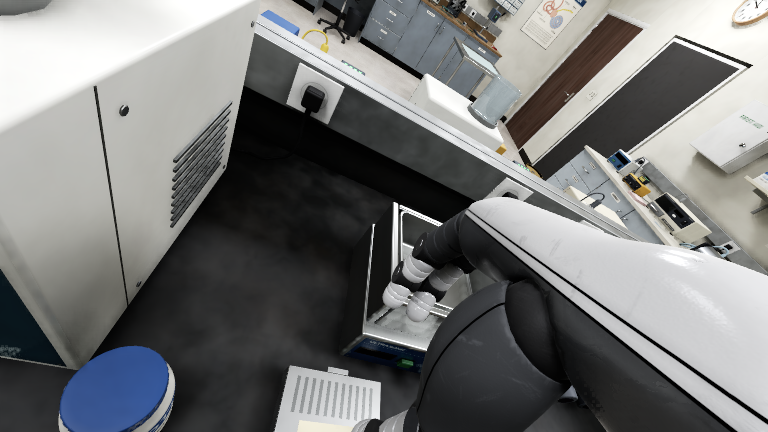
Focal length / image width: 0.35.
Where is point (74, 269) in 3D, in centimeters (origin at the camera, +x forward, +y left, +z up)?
(20.7, 21.8, -3.8)

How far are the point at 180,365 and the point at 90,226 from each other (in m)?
0.21

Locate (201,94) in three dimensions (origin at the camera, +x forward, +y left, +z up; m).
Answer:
(0.293, 0.183, 0.122)

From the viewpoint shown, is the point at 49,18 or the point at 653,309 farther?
the point at 49,18

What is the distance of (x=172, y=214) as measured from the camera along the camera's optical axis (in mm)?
354

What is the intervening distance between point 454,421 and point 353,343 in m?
0.32

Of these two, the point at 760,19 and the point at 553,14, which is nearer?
the point at 760,19

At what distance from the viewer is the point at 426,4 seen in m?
3.89

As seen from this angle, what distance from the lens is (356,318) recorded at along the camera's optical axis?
0.41m

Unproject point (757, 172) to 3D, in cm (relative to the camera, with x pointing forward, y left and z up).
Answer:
(225.7, -287.8, 33.5)

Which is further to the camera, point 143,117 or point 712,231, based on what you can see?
point 712,231

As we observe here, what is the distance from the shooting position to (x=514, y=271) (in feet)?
0.35

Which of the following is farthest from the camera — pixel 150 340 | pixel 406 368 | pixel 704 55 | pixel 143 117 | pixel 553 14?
pixel 553 14

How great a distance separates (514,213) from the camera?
0.13 metres

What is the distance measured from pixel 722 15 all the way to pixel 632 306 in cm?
476.8

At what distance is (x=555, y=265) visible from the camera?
0.296 feet

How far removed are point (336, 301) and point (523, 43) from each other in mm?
5634

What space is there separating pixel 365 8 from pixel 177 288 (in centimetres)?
519.8

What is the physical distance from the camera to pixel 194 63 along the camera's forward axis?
253mm

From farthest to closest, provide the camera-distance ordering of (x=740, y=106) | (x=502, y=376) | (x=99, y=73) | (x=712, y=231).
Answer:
(x=740, y=106) > (x=712, y=231) > (x=99, y=73) > (x=502, y=376)

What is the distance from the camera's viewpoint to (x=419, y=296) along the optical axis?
25.4cm

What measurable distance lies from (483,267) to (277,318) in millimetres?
366

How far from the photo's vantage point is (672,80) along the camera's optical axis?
3.08m
